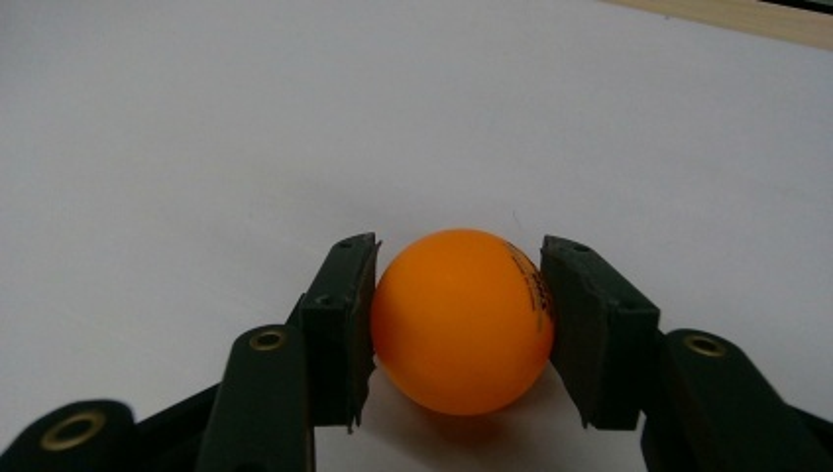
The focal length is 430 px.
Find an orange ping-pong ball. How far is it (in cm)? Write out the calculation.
Pixel: (458, 323)
Edges: (452, 231), (472, 413)
Span in pixels = sqrt((472 - 452)^2 + (413 - 231)^2) = 183 px
True span ≈ 3.3 cm
Depth = focal length * true span / span in pixels = 430 * 3.3 / 183 = 7.8 cm
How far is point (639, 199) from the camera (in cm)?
13.9
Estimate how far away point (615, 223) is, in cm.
13.4
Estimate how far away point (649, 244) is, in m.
0.129
